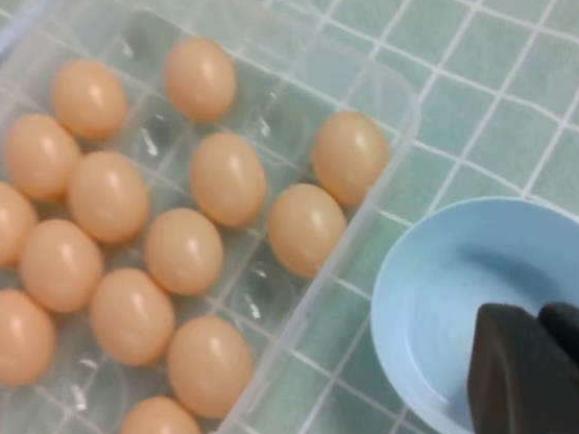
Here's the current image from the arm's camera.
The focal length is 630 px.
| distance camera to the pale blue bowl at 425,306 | 33.8 centimetres |
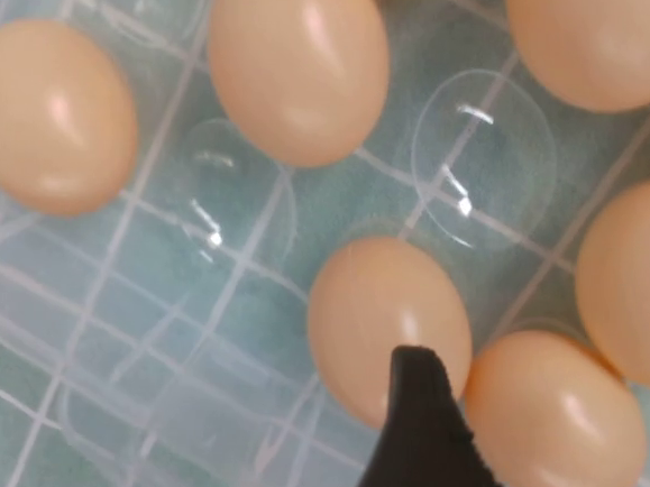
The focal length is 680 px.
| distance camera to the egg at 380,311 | 16.4 centimetres |
